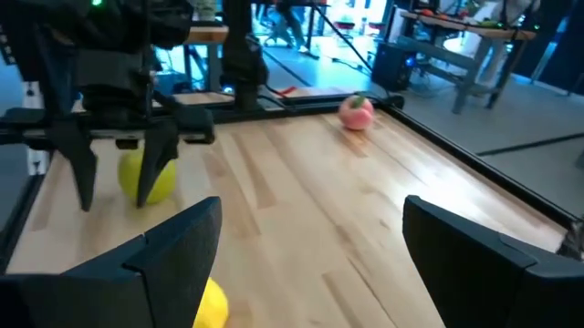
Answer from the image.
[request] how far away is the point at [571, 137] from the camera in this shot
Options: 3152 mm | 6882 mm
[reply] 3152 mm
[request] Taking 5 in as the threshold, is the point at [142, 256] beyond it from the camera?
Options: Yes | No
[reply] No
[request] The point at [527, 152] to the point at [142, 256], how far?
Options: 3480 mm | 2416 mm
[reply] 3480 mm
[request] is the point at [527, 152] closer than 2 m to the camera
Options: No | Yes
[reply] No
